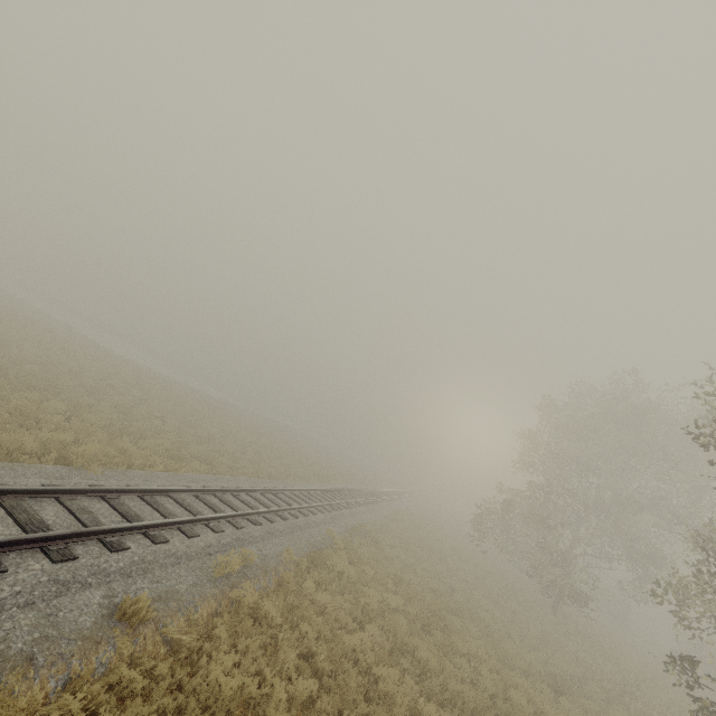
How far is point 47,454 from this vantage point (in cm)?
984

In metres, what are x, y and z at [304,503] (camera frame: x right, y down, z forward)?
(-2.62, 7.21, 17.67)

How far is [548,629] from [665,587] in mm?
12193

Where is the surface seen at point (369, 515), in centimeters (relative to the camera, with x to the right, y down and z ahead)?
(80, 1075, 2448)

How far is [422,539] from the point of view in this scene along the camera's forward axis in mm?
26828

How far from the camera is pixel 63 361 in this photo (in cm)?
2225

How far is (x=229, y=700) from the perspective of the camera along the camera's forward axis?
5539 mm

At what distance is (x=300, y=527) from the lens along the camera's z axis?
46.5 ft

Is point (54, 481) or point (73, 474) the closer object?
point (54, 481)

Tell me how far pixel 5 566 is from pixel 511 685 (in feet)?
42.5

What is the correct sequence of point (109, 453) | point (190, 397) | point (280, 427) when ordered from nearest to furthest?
point (109, 453)
point (190, 397)
point (280, 427)

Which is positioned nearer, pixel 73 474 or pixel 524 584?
pixel 73 474

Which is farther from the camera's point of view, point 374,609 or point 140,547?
point 374,609

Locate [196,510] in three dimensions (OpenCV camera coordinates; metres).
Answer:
(-4.67, 4.41, 10.34)

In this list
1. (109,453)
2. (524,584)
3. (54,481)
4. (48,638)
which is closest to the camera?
(48,638)

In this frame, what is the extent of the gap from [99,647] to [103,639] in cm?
12

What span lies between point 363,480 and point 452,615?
2812 cm

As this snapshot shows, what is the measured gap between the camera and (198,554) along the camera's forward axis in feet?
27.8

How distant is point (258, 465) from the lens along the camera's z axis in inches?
870

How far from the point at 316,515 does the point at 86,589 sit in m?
11.7
